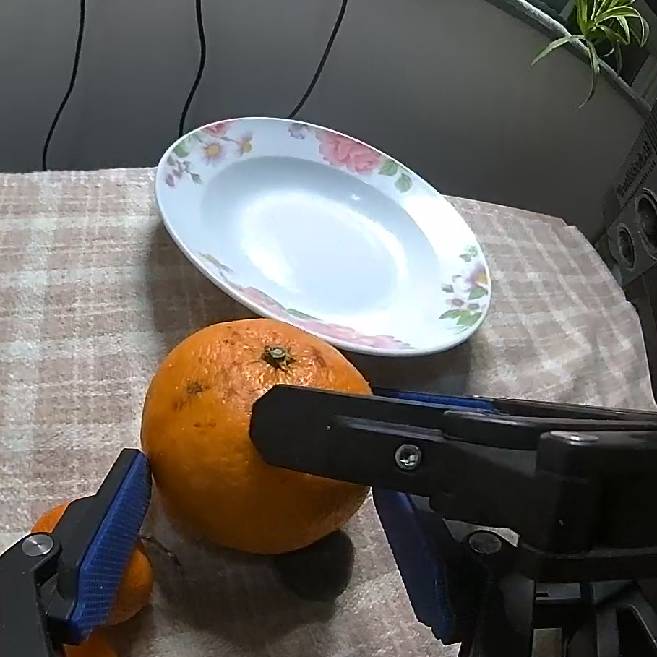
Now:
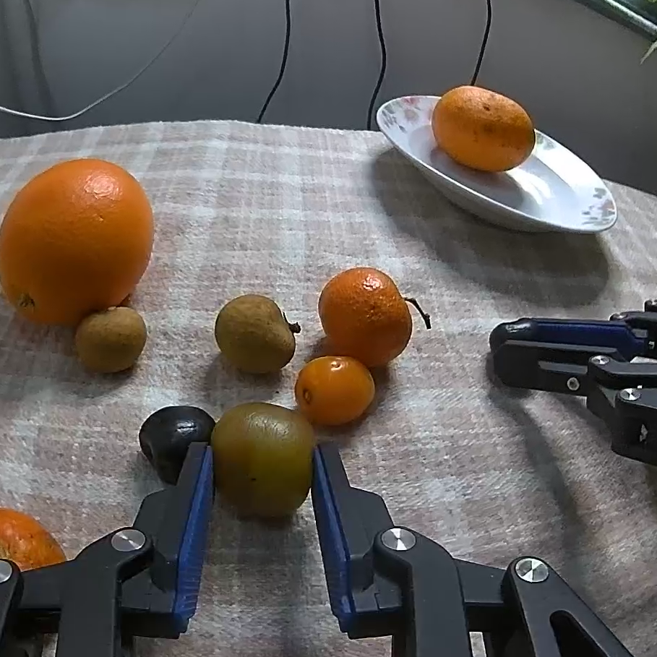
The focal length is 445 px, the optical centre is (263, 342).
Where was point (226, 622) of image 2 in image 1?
out of view
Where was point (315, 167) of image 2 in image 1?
[71, 250]
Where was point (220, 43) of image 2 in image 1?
[5, 49]
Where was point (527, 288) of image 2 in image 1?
hidden
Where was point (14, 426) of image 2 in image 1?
out of view
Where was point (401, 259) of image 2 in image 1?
hidden
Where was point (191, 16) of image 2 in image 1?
out of view
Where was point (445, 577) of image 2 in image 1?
on the gripper
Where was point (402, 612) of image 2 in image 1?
on the gripper
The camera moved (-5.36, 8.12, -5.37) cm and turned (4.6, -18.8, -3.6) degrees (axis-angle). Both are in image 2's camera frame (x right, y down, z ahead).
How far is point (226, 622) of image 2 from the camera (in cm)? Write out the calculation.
Same point in image 1: out of view, so can't triangulate
Depth by eye: about 10.7 cm
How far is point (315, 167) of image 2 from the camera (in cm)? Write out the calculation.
Same point in image 1: (71, 250)
Lens distortion: too large to triangulate
Depth by eye: about 26.8 cm
